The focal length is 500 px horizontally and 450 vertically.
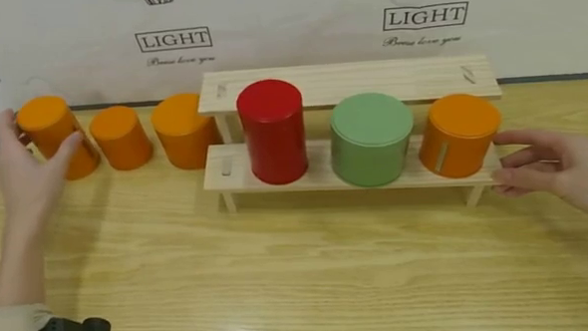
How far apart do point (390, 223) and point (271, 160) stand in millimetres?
151

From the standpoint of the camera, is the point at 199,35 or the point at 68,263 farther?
the point at 199,35

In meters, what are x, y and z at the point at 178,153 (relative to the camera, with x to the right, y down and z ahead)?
(-0.136, -0.015, 0.578)

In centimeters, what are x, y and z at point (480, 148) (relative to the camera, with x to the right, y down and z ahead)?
(16.8, -1.8, 48.2)

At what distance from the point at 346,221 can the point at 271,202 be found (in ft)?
0.270

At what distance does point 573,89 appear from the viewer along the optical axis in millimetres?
653

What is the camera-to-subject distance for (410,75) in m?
0.525

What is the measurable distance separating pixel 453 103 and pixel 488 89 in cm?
5.3

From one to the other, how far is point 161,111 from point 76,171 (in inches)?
5.73

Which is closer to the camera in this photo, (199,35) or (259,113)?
(259,113)

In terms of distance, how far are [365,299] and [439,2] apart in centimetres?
36.0

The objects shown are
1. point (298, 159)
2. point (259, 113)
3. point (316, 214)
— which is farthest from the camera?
point (316, 214)

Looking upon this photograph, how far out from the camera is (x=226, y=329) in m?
0.475

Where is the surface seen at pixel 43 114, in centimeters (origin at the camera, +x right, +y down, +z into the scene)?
(-28.1, -6.3, 52.8)

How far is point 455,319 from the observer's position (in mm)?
482

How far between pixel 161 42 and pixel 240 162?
201 mm

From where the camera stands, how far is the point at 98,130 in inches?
22.46

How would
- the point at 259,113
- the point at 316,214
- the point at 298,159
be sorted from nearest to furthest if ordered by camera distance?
1. the point at 259,113
2. the point at 298,159
3. the point at 316,214

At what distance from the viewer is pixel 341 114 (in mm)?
473

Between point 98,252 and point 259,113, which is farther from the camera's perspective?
point 98,252

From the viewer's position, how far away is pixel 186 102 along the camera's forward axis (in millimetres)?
551

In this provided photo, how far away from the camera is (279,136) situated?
0.466 metres

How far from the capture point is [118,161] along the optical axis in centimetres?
58.7
